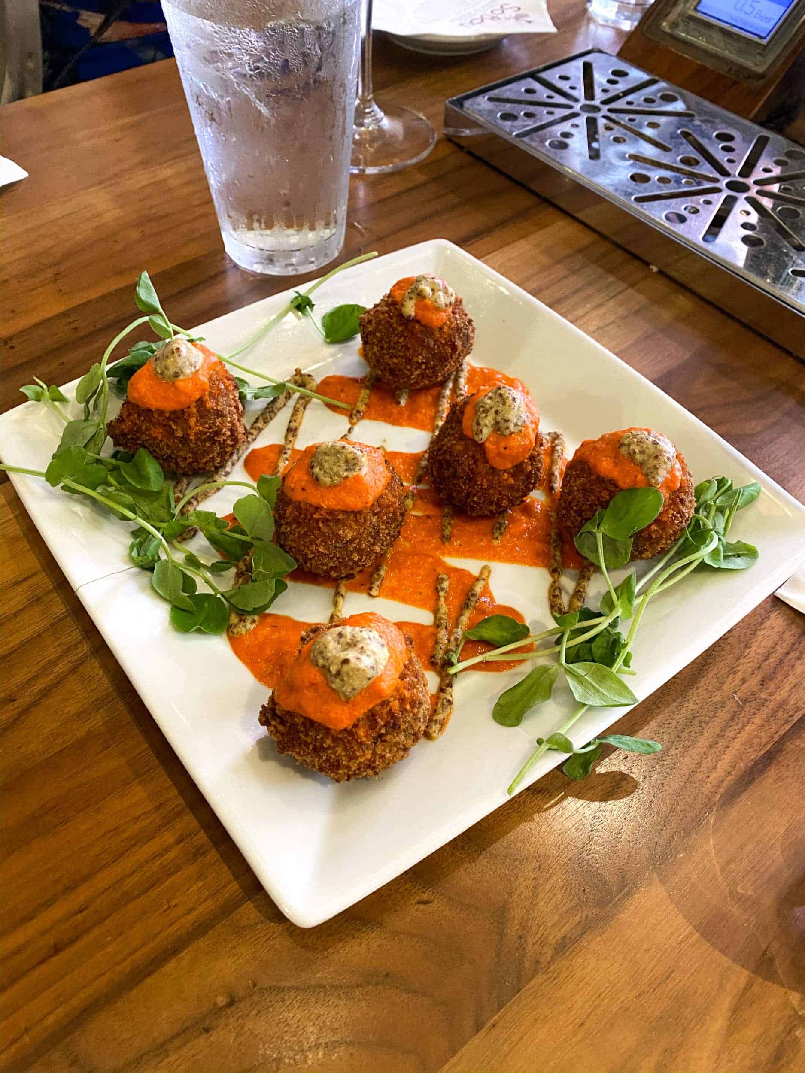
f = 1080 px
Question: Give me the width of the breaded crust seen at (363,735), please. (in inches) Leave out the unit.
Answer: 1.7

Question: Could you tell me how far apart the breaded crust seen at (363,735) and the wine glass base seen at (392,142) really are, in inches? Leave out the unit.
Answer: 14.5

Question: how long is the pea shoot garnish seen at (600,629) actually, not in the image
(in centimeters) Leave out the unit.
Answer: 12.1

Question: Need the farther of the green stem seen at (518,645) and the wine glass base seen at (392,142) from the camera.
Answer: wine glass base

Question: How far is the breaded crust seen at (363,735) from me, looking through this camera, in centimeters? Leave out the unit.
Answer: 29.5

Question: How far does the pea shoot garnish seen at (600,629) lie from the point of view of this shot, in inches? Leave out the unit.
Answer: 13.0

